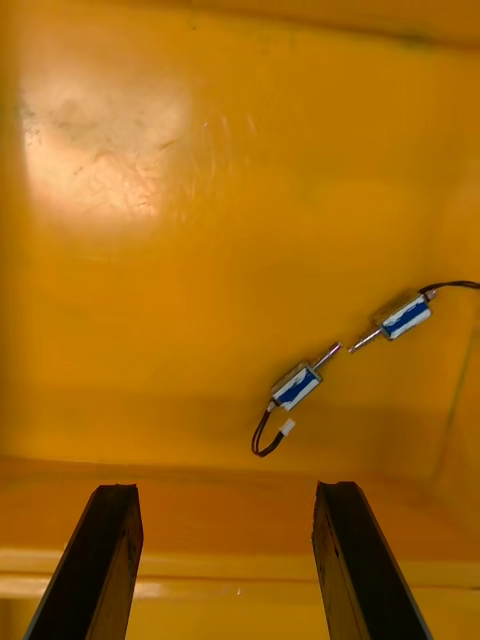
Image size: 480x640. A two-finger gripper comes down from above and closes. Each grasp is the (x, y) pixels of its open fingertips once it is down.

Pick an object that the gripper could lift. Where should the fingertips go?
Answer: [[275, 361], [315, 398]]

